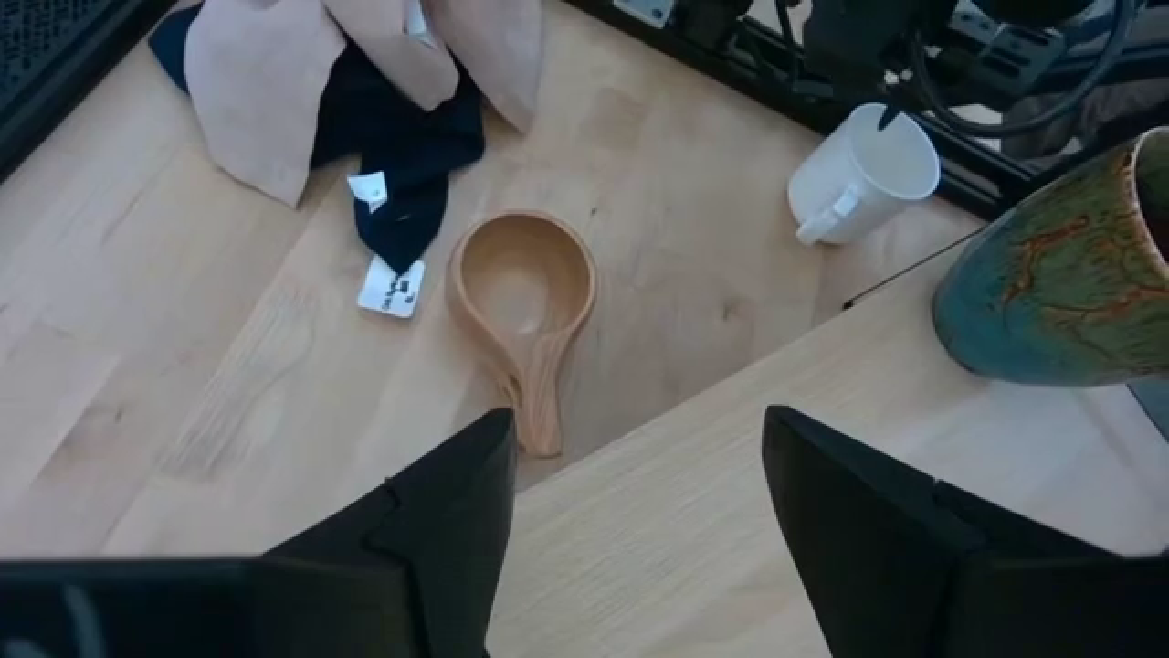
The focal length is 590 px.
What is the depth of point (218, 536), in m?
0.325
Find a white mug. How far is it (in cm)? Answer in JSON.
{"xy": [870, 172], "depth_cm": 44.7}
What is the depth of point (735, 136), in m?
0.530
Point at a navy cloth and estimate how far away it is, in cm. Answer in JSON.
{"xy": [415, 145], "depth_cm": 41.1}
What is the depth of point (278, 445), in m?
0.348
